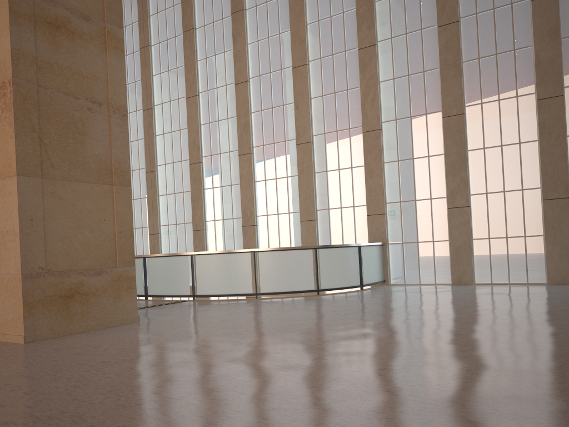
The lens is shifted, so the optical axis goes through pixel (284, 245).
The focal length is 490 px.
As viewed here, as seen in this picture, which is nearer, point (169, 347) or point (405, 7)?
point (169, 347)

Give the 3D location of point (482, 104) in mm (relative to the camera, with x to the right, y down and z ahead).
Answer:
(7339, -5254, 18267)

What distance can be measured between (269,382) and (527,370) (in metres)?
3.23

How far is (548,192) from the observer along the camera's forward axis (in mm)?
17067

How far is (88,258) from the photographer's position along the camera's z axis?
11684mm

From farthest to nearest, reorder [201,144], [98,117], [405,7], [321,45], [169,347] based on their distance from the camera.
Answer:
[201,144] > [321,45] > [405,7] > [98,117] > [169,347]

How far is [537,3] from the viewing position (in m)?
17.1

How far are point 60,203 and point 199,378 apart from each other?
21.7ft

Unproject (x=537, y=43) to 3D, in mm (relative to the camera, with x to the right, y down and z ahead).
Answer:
(8826, -7044, 17147)

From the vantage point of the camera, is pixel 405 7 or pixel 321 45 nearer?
pixel 405 7

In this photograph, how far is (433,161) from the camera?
19.3 metres

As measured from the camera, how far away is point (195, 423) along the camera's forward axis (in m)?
4.84

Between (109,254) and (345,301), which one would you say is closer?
(109,254)

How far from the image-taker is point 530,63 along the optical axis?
57.1ft

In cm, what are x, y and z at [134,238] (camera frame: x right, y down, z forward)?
(-869, -44, 2853)

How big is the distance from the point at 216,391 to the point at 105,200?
25.5 feet

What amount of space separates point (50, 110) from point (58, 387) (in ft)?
23.1

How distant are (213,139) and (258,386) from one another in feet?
68.0

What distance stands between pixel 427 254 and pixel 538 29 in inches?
348

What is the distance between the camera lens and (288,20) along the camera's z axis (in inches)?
894

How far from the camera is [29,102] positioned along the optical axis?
34.8 ft

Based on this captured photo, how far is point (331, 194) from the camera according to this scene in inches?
854

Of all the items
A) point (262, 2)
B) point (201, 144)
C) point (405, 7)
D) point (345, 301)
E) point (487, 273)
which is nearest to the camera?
point (345, 301)
